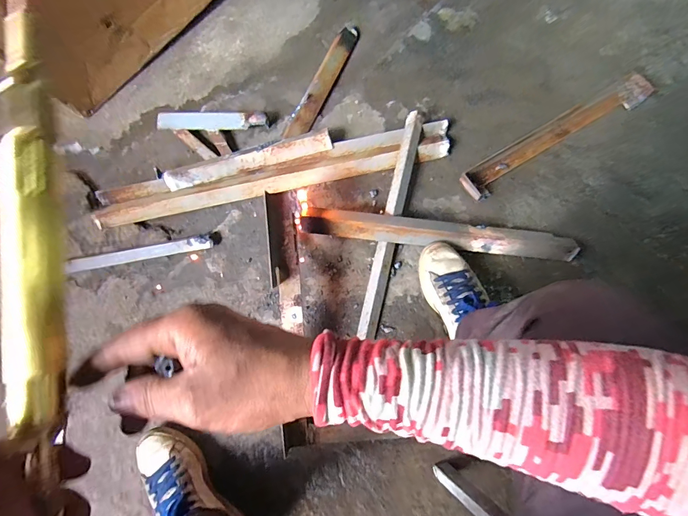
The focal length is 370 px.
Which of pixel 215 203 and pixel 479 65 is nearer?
pixel 215 203

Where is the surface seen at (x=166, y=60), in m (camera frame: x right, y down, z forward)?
(-0.454, -0.505, 0.950)

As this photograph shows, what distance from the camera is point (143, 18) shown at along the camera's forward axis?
0.878 meters

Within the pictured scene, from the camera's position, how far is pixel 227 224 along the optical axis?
808mm

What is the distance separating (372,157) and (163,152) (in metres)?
0.490

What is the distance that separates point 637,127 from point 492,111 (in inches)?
12.24

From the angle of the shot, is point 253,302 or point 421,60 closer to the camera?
point 253,302

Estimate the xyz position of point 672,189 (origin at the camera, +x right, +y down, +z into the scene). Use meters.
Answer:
(0.697, -0.146, 0.789)

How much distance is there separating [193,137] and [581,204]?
2.854 feet

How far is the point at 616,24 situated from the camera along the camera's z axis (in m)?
0.948

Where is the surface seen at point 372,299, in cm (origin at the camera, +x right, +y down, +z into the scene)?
(5.5, 8.2, 73.2)

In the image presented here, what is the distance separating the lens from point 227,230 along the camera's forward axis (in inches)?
31.62

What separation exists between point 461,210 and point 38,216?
28.33 inches

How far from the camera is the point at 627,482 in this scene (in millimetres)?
173

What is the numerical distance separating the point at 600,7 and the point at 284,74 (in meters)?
0.800

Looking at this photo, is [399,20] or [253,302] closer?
[253,302]

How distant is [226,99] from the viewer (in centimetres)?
90.8

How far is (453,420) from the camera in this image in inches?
7.67

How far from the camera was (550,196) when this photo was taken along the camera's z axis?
79.6 cm

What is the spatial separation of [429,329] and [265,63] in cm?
74.6

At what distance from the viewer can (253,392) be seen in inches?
7.73
